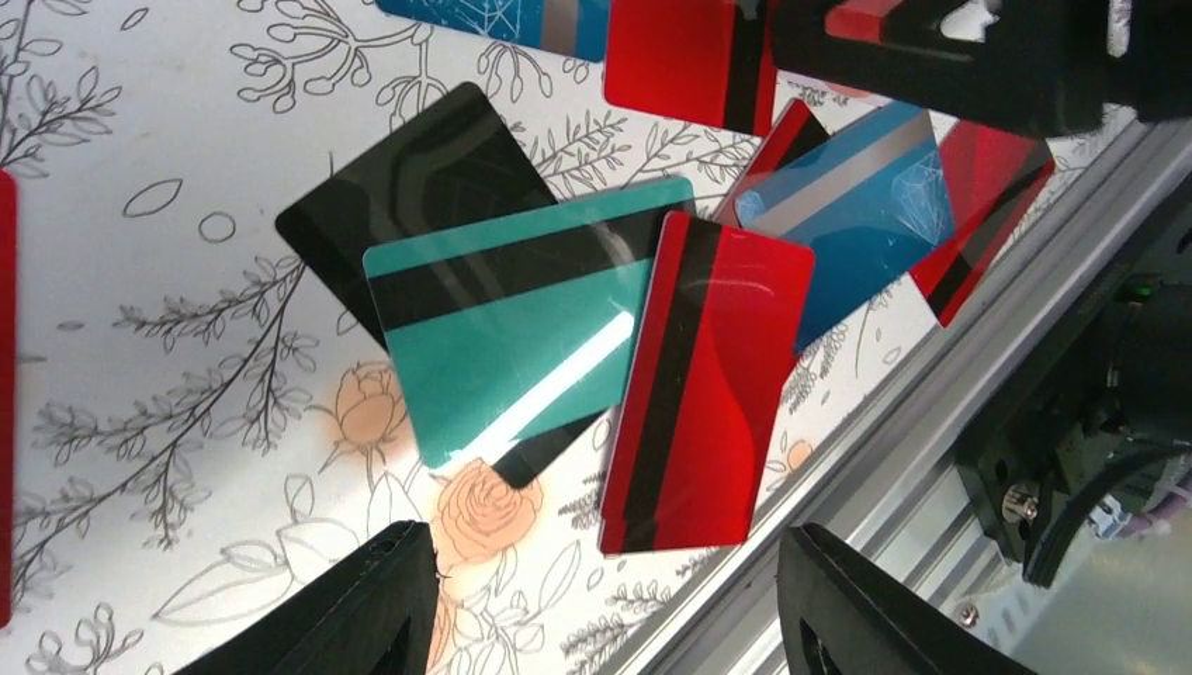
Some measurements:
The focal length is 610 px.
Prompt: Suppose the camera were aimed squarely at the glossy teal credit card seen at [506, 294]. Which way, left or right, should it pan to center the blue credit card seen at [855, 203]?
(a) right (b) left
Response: (a) right

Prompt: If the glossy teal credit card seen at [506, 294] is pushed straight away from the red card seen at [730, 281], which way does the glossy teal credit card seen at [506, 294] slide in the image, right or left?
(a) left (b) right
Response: (a) left

